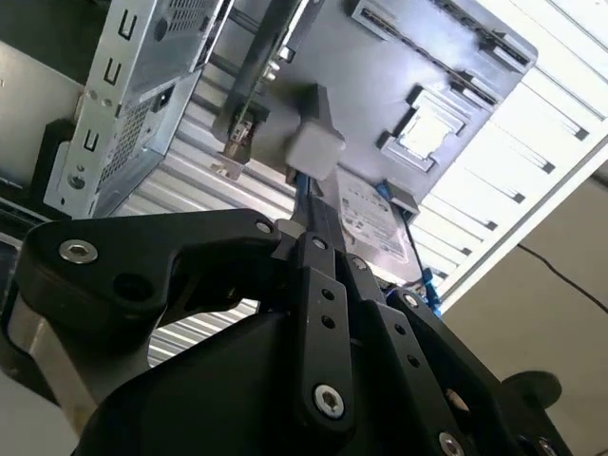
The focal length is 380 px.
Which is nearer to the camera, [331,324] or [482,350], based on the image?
[331,324]

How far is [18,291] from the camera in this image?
69 mm

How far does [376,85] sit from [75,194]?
24.7cm

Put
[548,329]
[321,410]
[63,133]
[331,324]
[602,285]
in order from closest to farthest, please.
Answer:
1. [321,410]
2. [331,324]
3. [63,133]
4. [602,285]
5. [548,329]

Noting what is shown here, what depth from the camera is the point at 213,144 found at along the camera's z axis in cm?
36.3

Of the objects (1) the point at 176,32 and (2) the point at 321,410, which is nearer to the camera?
(2) the point at 321,410

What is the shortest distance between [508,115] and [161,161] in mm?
330

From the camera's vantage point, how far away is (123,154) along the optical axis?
281mm

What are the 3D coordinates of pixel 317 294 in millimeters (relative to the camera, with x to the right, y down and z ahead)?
(3, 16, 89)

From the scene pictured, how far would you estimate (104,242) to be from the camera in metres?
0.08

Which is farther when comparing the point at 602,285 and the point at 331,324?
the point at 602,285

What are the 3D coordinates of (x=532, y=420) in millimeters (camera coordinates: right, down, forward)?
(52, 44, 84)

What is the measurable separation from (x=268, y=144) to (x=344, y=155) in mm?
73

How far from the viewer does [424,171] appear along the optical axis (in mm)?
358

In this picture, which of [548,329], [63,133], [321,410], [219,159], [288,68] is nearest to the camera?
[321,410]

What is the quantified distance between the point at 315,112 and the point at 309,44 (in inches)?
3.70

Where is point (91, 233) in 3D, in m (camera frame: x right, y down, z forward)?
(-0.043, 0.001, 0.076)

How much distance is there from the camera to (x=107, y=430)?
0.166 ft

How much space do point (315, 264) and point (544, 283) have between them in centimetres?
167.9

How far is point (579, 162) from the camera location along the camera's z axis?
37.2 cm

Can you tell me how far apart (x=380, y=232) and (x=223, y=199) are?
177 mm

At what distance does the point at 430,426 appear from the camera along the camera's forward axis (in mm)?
65

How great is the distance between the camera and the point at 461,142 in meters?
0.35
